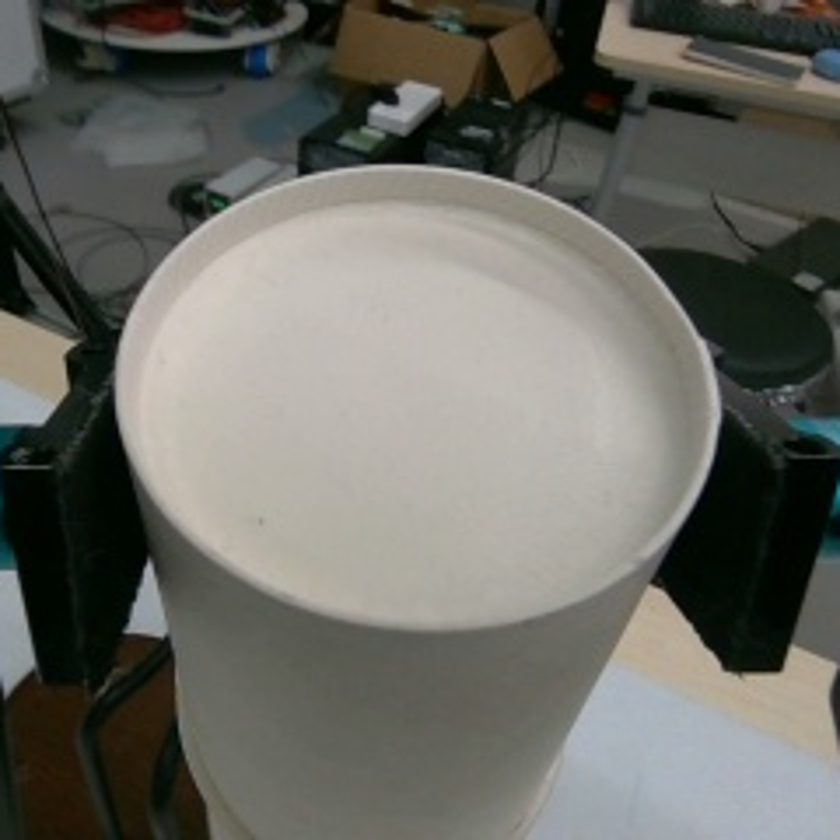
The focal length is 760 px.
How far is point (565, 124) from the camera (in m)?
2.693
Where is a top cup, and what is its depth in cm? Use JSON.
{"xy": [407, 509], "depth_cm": 7.5}
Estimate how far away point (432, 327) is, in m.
0.089
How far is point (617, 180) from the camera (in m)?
1.641
